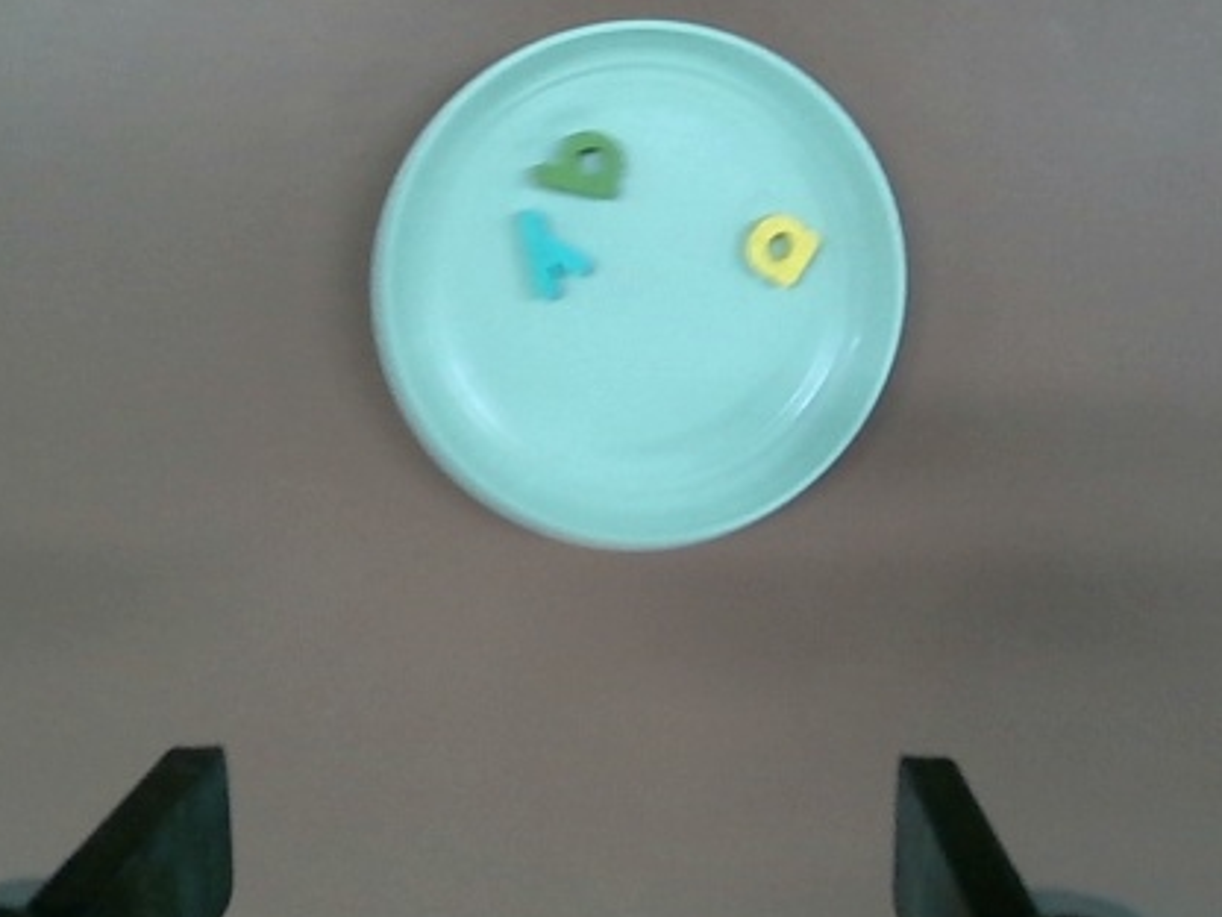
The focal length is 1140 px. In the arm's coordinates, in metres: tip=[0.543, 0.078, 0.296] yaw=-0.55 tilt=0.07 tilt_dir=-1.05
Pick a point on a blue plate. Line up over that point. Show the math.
Blue plate: at (644, 407)
Where the gripper would land: (565, 405)
Offset right in the image ≈ 0.032 m
Offset up in the image ≈ -0.001 m
Image right, in the arm's axes = (cos(yaw), sin(yaw)) = (cos(-0.55), sin(-0.55)) = (0.853, -0.523)
Image up, in the arm's axes = (-sin(yaw), cos(yaw)) = (0.523, 0.853)
Move = offset right × image right + offset up × image up = 0.032 × (0.853, -0.523) + (-0.001) × (0.523, 0.853) = (0.027, -0.018) m
New position = tip + move = (0.543, 0.078) + (0.027, -0.018) = (0.570, 0.060) m
Length of the move = √(0.027² + (-0.018)²) = 0.032 m
Lined up before moving (within 0.02 m)? 0.032 ≥ 0.02, so no
